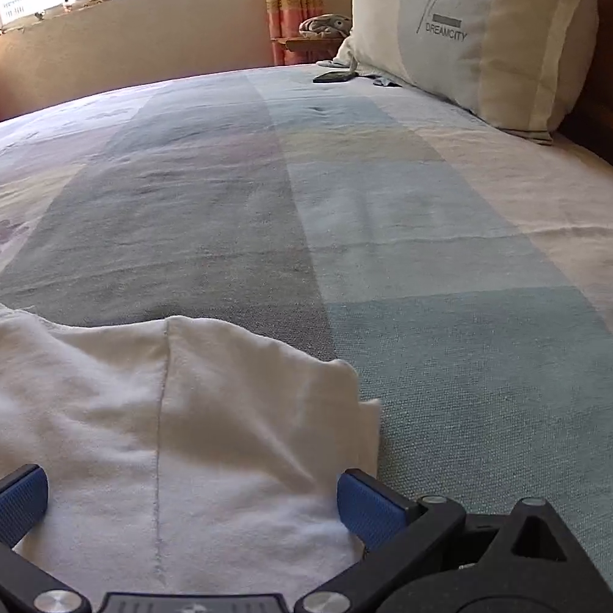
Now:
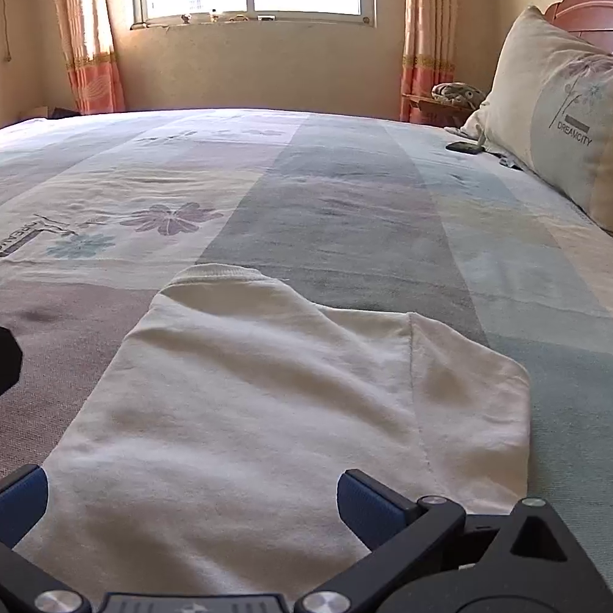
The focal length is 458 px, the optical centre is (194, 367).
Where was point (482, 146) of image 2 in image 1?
[354, 72]
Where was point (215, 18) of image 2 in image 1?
[68, 7]
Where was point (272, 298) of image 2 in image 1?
[5, 341]
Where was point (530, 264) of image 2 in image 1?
[402, 190]
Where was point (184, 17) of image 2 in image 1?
[37, 14]
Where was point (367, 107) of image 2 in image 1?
[240, 60]
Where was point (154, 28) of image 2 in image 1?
[10, 32]
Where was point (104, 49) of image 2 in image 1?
out of view
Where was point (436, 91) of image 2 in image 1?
[303, 28]
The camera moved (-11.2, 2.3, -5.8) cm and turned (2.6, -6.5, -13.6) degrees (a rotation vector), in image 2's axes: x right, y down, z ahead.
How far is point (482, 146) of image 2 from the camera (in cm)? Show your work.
Match in image 1: (354, 72)
Lens distortion: too large to triangulate
Depth ≈ 94.8 cm
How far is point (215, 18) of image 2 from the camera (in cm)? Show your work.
Match in image 1: (68, 7)
Lens distortion: too large to triangulate
Depth ≈ 199.5 cm
